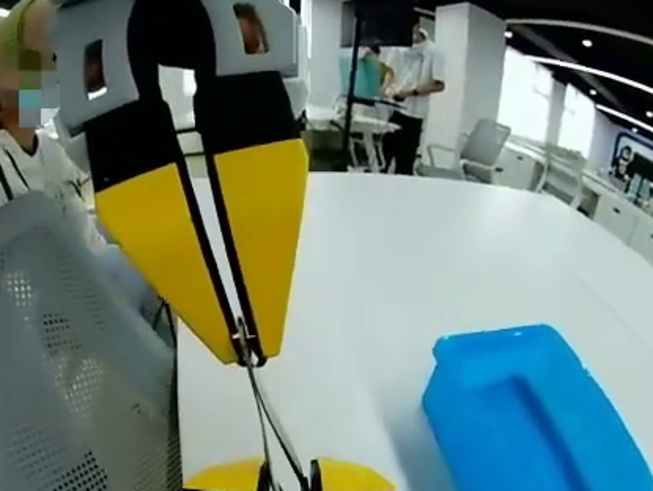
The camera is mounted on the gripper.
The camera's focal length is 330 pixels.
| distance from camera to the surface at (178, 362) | 21.1 cm. |
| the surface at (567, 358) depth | 19.0 cm. |
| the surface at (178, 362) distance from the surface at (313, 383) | 9.9 cm. |
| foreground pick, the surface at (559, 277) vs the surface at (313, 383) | The surface at (313, 383). |
